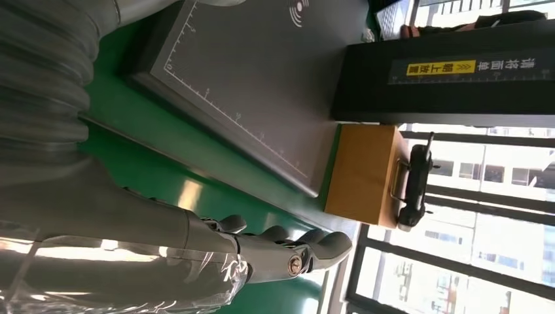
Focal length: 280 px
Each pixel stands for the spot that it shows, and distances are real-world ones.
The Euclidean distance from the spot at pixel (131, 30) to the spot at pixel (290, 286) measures 48.8 cm.
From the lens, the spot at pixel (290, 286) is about 54.0 cm away.
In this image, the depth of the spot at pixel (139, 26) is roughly 23.8 cm.
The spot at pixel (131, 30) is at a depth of 23.4 cm.
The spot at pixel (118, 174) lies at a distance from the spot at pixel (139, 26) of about 13.0 cm.
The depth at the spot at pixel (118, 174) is 25.1 cm.
